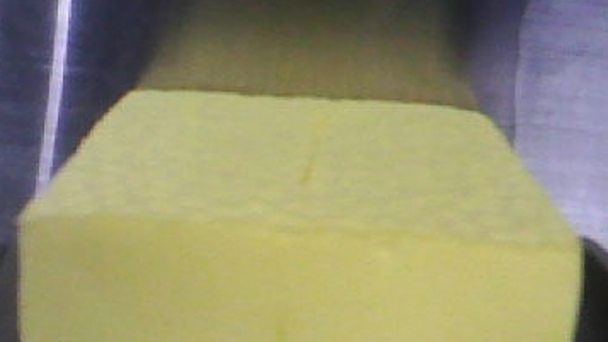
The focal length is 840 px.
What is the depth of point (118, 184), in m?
0.084
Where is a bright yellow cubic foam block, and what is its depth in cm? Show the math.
Pixel: (295, 302)
Endpoints: (21, 298), (576, 298)
Size in pixels = 576 − 21 = 555 px
True size ≈ 5.0 cm
Depth = focal length × true size ÷ size in pixels = 840 × 5.0 ÷ 555 = 7.6 cm
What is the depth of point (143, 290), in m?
0.076
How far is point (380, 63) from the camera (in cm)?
13.9
